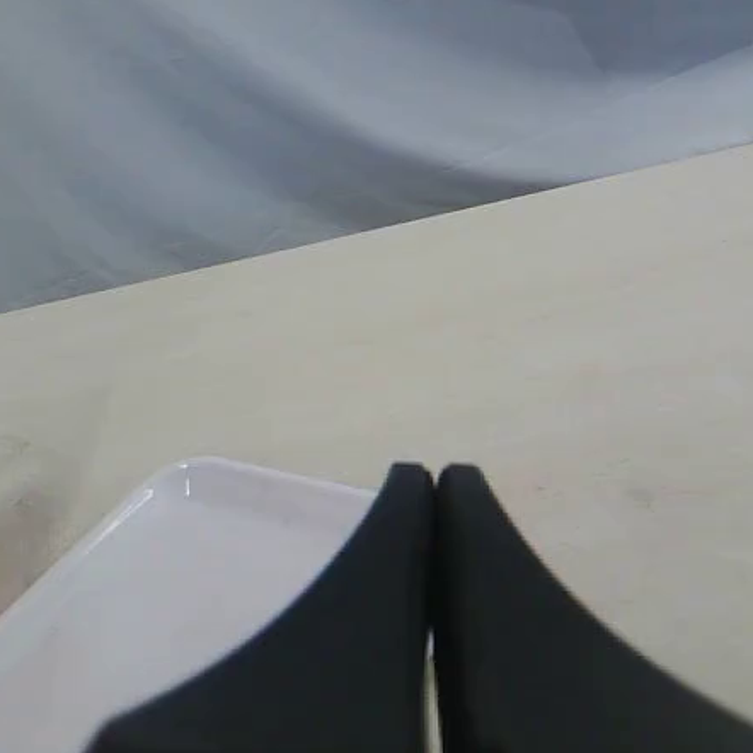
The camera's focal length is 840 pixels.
Input: Determine the lateral and vertical displacement of the end effector required to align it with the tray at (128, 595) in the gripper's frame. I need it in meters. Round it.
Output: Left 0.13 m; down 0.18 m.
